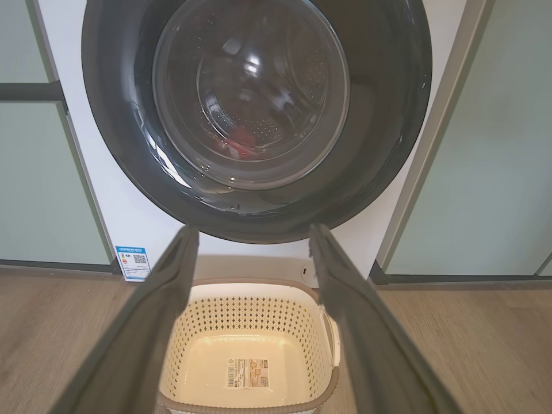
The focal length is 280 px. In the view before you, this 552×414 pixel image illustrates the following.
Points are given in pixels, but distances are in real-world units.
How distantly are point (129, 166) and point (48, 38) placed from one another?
0.700ft

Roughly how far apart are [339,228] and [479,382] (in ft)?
1.398

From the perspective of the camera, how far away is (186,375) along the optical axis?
0.537m

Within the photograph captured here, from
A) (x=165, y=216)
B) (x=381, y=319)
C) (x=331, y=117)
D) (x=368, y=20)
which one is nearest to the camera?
(x=381, y=319)

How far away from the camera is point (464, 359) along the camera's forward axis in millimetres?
622

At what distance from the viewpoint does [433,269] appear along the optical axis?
0.697 m

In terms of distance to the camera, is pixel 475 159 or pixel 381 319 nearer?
pixel 381 319

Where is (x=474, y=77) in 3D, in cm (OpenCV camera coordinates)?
(30.7, -20.0, 43.4)

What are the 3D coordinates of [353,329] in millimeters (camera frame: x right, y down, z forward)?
(19, 30, 70)

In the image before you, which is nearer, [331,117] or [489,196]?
[331,117]

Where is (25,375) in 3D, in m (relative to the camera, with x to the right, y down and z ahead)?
(-0.509, 0.346, 0.532)

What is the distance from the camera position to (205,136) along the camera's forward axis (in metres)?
0.491

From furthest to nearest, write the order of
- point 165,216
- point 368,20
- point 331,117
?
point 165,216 → point 331,117 → point 368,20

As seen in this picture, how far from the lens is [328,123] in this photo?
0.453m

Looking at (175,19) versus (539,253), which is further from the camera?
(539,253)

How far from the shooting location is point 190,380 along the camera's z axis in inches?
20.88

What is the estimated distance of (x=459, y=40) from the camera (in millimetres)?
399

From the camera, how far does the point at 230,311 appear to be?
0.599 meters

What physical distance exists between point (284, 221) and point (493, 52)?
1.371 ft

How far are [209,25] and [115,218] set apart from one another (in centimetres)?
41.6

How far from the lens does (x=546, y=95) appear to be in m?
0.456

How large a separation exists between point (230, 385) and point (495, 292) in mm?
744

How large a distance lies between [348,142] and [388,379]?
429 millimetres
